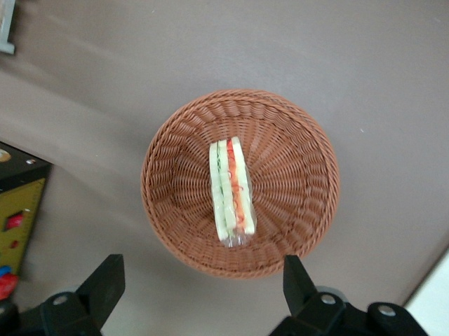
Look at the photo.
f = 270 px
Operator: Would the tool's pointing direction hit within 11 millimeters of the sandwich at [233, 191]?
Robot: No
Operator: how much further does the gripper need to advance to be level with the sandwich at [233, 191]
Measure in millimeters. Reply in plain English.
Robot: About 200 millimeters along the axis.
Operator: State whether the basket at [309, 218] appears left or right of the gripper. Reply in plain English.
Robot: Hmm, right.
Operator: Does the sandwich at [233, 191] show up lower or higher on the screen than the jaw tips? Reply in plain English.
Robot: The sandwich at [233, 191] is higher in the image.
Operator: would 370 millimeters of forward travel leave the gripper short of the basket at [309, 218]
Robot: No
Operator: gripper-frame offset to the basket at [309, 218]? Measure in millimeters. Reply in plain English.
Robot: It's 144 millimeters right, 65 millimeters down and 258 millimeters forward.
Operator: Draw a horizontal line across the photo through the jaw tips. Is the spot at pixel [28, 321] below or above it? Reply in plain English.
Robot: In the photo, the spot at pixel [28, 321] is below the jaw tips.
